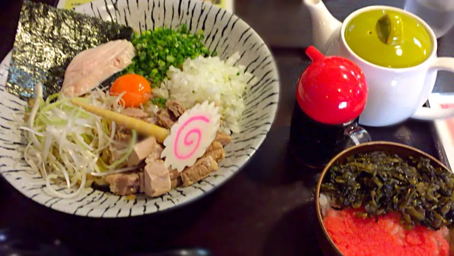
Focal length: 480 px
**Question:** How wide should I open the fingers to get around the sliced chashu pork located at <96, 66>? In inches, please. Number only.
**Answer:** 1.3

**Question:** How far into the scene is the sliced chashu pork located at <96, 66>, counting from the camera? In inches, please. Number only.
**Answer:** 17.9

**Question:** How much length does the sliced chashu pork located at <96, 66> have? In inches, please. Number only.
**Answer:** 3.2

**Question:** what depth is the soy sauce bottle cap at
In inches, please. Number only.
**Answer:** 13.4

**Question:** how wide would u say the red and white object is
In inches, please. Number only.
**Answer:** 1.3

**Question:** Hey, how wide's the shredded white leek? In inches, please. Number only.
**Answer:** 3.2

